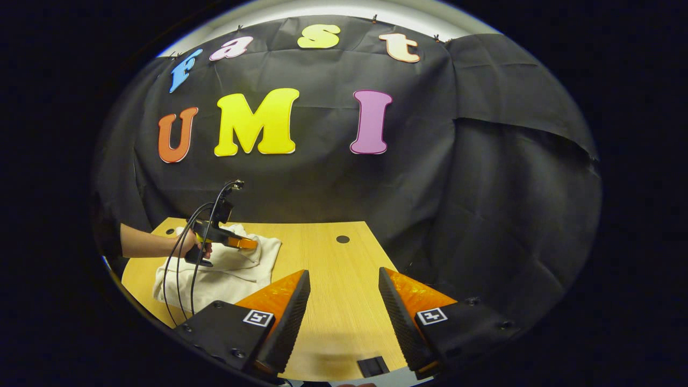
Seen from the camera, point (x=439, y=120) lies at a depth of sixty-four centimetres.
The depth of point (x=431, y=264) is seventy-two centimetres.
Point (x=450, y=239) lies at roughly sixty-three centimetres from the camera.
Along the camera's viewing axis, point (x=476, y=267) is forty-seven centimetres out.
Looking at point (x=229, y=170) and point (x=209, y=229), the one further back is point (x=229, y=170).
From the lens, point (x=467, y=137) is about fifty-four centimetres away.
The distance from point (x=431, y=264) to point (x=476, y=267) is twenty-seven centimetres.
